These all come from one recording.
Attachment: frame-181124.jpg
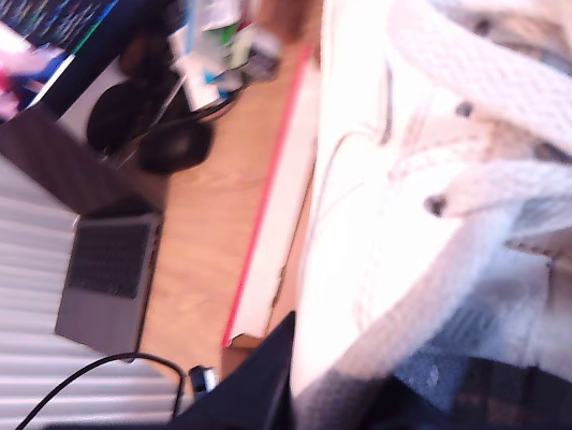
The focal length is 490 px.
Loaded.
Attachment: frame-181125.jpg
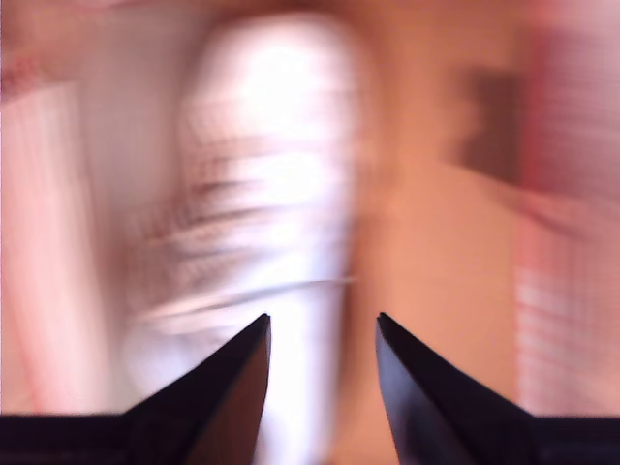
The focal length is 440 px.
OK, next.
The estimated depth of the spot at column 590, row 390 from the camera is 22 centimeters.
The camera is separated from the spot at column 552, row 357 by 22 centimeters.
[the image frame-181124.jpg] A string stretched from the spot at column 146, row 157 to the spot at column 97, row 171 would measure 7 centimeters.
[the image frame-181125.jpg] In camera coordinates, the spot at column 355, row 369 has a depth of 28 centimeters.
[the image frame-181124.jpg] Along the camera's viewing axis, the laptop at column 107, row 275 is 81 centimeters out.
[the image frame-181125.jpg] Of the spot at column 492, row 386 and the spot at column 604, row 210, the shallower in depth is the spot at column 604, row 210.
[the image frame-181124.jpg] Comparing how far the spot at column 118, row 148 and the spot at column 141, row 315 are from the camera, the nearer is the spot at column 141, row 315.
